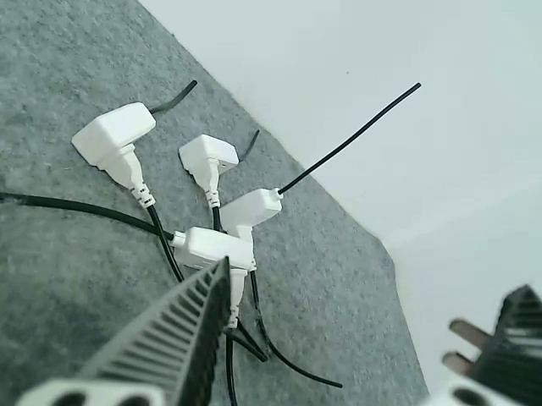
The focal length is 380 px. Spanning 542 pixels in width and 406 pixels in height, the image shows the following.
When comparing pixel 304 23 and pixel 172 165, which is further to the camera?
pixel 304 23

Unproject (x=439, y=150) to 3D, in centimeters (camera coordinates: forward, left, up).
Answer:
(57.0, -25.1, 8.0)

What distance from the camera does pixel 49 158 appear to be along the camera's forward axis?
0.689 feet

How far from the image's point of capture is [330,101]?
48.6 centimetres

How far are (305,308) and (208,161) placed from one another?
162 mm

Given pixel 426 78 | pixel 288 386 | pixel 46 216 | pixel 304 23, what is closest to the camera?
pixel 46 216

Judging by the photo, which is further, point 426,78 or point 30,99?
point 426,78

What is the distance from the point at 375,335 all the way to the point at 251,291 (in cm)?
22.4

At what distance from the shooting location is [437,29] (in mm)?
433

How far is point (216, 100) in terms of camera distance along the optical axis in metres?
0.42

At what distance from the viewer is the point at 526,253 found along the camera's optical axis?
0.59m

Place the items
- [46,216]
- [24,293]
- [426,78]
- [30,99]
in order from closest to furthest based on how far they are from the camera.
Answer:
[24,293]
[46,216]
[30,99]
[426,78]

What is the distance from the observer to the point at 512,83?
0.49 m

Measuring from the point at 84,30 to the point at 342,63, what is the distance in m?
0.28

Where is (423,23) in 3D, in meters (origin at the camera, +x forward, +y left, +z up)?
(0.427, -0.171, 0.201)

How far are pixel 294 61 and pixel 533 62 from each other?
0.986ft

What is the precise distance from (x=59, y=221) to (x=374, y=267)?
481mm

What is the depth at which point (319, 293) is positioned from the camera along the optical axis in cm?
39.3

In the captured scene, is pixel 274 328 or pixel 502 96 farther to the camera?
pixel 502 96

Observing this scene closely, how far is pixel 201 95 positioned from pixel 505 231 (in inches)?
20.92

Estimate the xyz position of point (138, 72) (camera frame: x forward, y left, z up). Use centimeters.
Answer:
(32.1, 11.0, 11.0)

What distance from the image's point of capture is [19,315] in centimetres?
16.1

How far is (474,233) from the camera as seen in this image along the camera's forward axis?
65.5 cm
